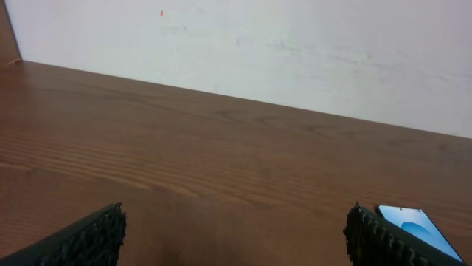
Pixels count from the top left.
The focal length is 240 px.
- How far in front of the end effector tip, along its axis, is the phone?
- 7.1 inches along the approach axis.
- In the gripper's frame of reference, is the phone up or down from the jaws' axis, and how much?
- 7.3 inches down.
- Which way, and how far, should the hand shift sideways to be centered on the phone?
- Looks like 9.7 inches right.
